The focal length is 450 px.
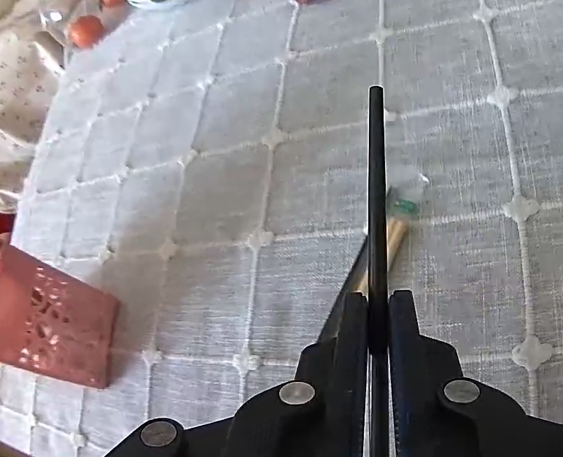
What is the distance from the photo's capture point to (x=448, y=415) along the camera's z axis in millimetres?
72

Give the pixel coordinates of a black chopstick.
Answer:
[375, 189]

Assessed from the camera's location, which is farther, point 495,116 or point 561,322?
point 495,116

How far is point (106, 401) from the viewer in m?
0.274

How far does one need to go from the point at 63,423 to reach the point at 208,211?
0.200 metres

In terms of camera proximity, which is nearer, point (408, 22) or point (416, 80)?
point (416, 80)

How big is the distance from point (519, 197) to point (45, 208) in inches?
15.83

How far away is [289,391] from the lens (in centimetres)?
8.2

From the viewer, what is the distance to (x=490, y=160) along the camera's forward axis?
0.677ft

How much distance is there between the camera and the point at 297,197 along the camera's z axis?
25.9 centimetres

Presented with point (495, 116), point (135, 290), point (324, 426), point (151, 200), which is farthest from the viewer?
point (151, 200)

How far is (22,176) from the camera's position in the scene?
713 millimetres

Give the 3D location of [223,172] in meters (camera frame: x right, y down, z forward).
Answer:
(-0.039, -0.036, 0.295)

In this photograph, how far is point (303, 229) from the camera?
24.8 cm

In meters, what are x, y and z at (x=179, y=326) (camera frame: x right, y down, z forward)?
(-0.064, 0.060, 0.266)

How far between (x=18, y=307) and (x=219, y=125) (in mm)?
185

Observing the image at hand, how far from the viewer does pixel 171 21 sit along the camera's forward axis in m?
0.418

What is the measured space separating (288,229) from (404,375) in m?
0.174
